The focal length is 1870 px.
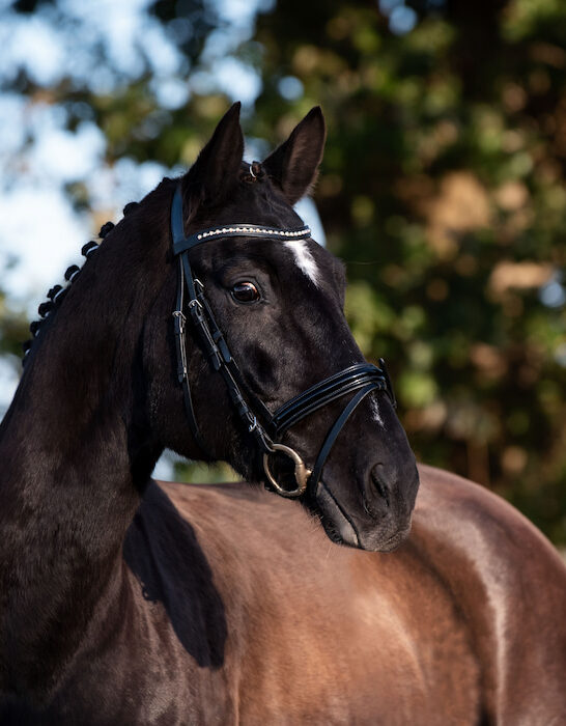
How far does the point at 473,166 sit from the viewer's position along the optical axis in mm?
20422

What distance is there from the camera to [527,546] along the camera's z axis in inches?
343

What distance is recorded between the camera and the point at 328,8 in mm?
21594

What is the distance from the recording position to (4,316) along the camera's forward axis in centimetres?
2119

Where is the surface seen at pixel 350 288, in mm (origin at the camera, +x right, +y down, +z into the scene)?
(682, -745, 18750)

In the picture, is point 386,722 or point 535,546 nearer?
point 386,722

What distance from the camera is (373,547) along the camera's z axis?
16.0 ft

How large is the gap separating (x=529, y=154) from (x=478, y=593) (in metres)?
13.2

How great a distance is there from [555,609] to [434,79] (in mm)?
13094

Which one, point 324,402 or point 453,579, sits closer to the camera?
point 324,402

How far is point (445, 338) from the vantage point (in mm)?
19125

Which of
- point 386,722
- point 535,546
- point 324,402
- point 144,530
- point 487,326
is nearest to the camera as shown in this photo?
point 324,402

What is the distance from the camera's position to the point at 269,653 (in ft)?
21.4

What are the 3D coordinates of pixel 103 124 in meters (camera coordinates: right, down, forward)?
(-1.96, -2.60, 20.37)

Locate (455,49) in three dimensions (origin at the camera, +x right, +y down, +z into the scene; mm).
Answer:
(2001, -3636, 21641)

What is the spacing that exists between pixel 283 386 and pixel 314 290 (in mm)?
285

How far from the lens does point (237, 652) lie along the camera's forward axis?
20.3 feet

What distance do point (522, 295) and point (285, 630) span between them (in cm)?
1395

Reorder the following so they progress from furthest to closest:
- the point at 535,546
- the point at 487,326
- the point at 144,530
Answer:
the point at 487,326 > the point at 535,546 > the point at 144,530

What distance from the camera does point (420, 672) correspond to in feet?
25.6

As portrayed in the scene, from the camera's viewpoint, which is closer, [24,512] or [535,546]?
[24,512]

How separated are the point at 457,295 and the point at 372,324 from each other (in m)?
1.36

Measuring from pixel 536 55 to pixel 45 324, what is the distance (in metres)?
16.2
